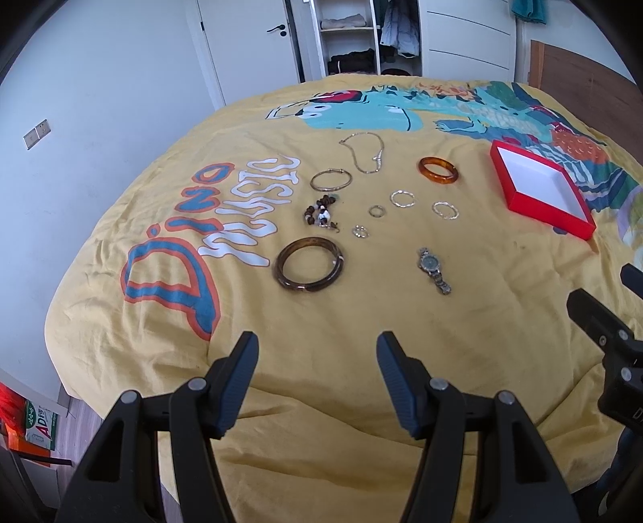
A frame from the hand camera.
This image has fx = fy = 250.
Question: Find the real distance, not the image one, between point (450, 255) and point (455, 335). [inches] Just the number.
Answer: 4.1

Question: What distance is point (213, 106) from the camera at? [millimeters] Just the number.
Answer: 1902

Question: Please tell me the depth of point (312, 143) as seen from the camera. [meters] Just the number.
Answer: 0.488

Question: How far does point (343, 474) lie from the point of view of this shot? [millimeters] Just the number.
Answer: 133

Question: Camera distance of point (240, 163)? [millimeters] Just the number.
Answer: 467

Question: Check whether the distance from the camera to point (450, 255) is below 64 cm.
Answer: yes

